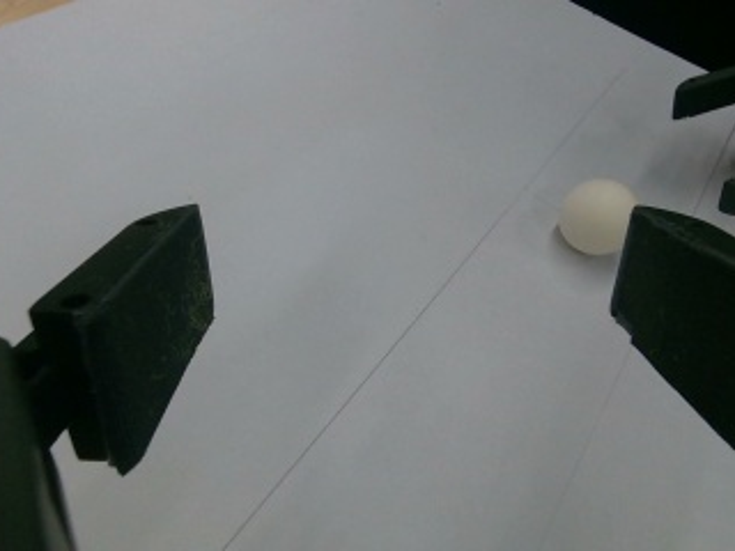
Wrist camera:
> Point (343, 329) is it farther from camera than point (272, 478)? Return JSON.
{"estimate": true}
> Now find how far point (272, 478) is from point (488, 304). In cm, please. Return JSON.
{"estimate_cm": 12.8}
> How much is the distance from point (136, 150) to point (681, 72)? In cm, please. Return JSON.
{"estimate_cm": 42.5}
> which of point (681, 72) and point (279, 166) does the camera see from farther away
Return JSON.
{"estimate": "point (681, 72)"}
